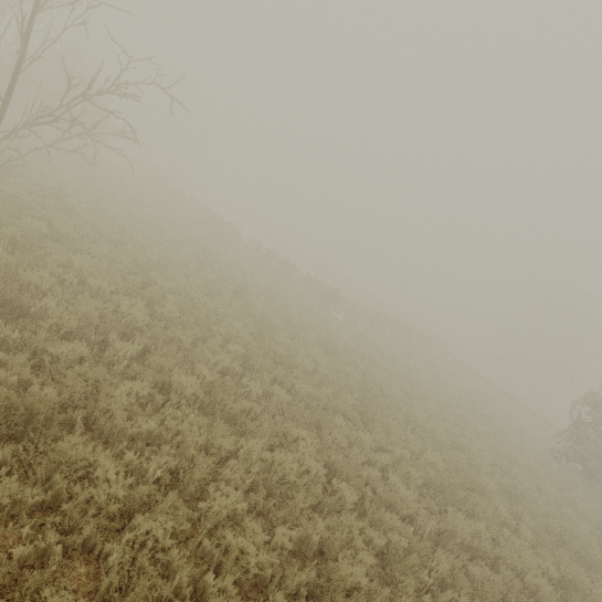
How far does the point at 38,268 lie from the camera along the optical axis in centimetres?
782

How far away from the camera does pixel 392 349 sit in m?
24.9

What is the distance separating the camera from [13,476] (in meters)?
3.79

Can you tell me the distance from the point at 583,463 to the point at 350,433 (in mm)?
17394

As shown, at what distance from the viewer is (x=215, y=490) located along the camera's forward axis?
4.95 m

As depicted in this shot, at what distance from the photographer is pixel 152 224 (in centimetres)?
1691

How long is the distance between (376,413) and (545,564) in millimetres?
5184

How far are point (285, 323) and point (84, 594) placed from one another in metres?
12.1

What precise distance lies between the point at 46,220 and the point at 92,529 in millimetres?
9952

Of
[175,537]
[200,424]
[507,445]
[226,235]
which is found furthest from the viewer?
[226,235]

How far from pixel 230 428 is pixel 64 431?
3093 mm

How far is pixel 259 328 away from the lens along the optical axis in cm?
1282

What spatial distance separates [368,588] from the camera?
527cm

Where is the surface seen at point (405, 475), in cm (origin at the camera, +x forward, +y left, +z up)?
(873, -250, -415)

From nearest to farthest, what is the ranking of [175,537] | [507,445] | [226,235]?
[175,537], [507,445], [226,235]

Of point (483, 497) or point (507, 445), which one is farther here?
point (507, 445)

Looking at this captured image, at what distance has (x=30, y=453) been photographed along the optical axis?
4.13 m

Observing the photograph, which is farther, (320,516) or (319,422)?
(319,422)

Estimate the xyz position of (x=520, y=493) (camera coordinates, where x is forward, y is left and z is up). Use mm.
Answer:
(13034, -7789, -6779)

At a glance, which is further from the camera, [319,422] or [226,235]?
[226,235]

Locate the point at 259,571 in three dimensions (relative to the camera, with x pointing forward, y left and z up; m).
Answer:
(4.50, 0.52, -3.29)
